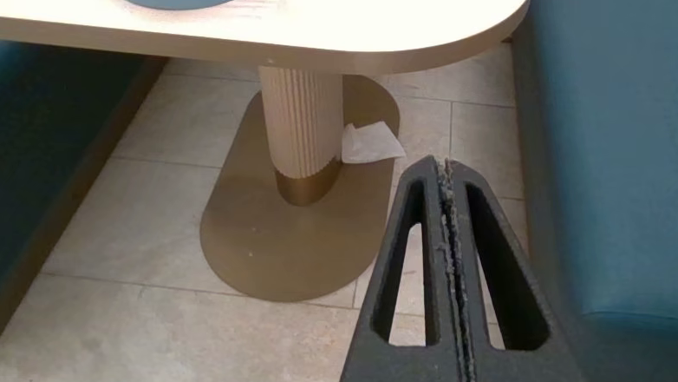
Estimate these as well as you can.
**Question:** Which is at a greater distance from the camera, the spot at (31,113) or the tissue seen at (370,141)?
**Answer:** The tissue seen at (370,141).

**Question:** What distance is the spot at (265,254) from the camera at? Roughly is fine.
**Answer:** 1141mm.

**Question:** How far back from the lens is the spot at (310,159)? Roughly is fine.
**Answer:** 1135mm.

